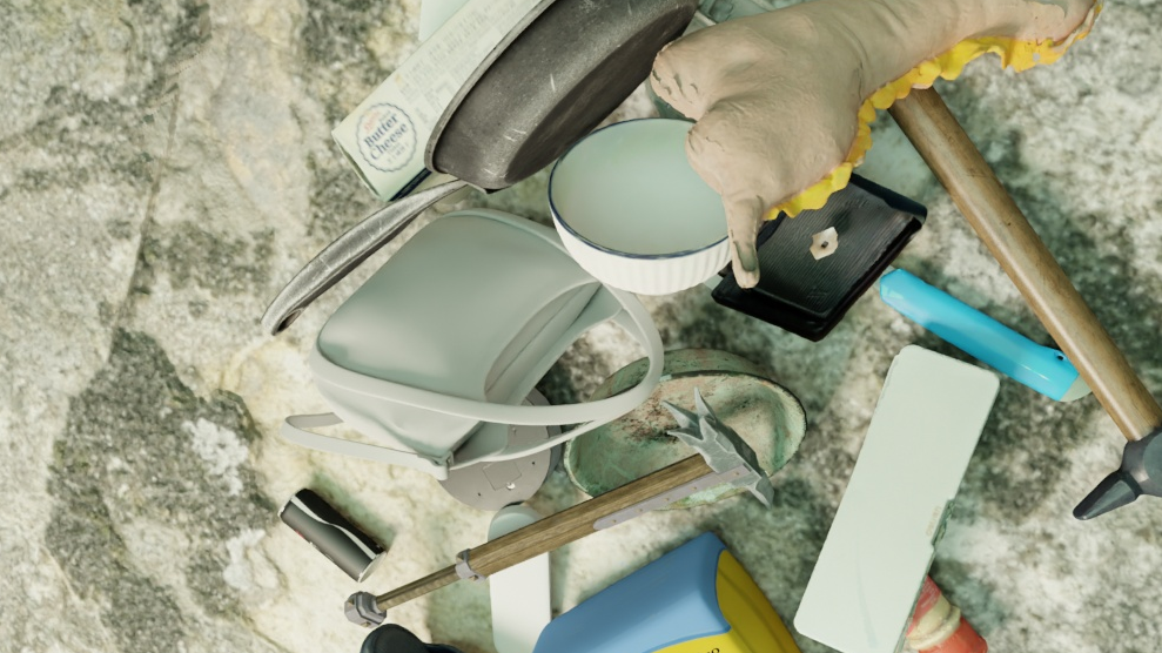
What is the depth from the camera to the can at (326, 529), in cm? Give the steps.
Edge pixels: (288, 499), (373, 568)
Physical span across the view ≈ 8.3 cm
Apparent span = √((373 − 288)² + (568 − 499)²) = 109 px
Focal length ≈ 1080 px
Depth = focal length × physical span ÷ apparent span = 1080 × 8.3 ÷ 109 = 82.2 cm
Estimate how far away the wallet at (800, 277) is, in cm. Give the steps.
Edge pixels: (879, 184), (759, 319)
Physical span across the view ≈ 11.1 cm
Apparent span = √((879 − 759)² + (319 − 184)²) = 181 px
Depth = focal length × physical span ÷ apparent span = 1080 × 11.1 ÷ 181 = 66.2 cm
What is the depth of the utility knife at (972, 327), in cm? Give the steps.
Edge pixels: (879, 283), (1089, 393)
Physical span across the view ≈ 15.2 cm
Apparent span = √((1089 − 879)² + (393 − 283)²) = 237 px
Depth = focal length × physical span ÷ apparent span = 1080 × 15.2 ÷ 237 = 69.3 cm
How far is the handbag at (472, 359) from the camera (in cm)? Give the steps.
Edge pixels: (310, 352), (663, 352)
Physical span across the view ≈ 21.5 cm
Apparent span = 663 − 310 = 353 px
Depth = focal length × physical span ÷ apparent span = 1080 × 21.5 ÷ 353 = 65.8 cm
